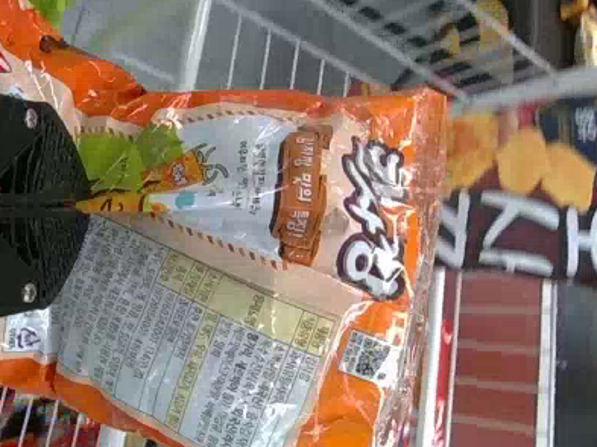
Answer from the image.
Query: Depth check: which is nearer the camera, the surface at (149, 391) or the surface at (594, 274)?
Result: The surface at (149, 391)
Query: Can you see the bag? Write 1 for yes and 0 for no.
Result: 1
